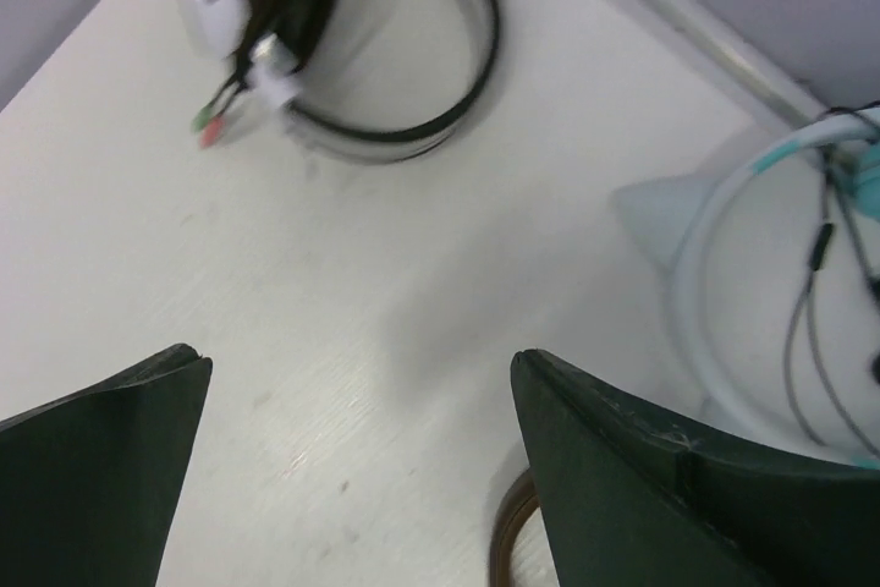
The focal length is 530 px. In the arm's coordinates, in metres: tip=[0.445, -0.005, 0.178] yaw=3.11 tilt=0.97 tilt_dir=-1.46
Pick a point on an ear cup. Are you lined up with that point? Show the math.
Ear cup: pixel (869, 201)
Going straight down, the gripper lands at: (420, 347)
Offset right in the picture ~ 0.227 m
Offset up in the picture ~ 0.072 m
Picture right, in the arm's axes = (cos(yaw), sin(yaw)) = (cos(3.11), sin(3.11)) = (-1.000, 0.032)
Picture up, in the arm's axes = (-sin(yaw), cos(yaw)) = (-0.032, -1.000)
Move = offset right * picture right + offset up * picture up = 0.227 * (-1.000, 0.032) + 0.072 * (-0.032, -1.000) = (-0.229, -0.065) m
New position = tip + move = (0.445, -0.005) + (-0.229, -0.065) = (0.216, -0.070) m
Length of the move = sqrt((-0.229)**2 + (-0.065)**2) = 0.238 m
Lined up (within 0.02 m)? 0.238 >= 0.02, so no
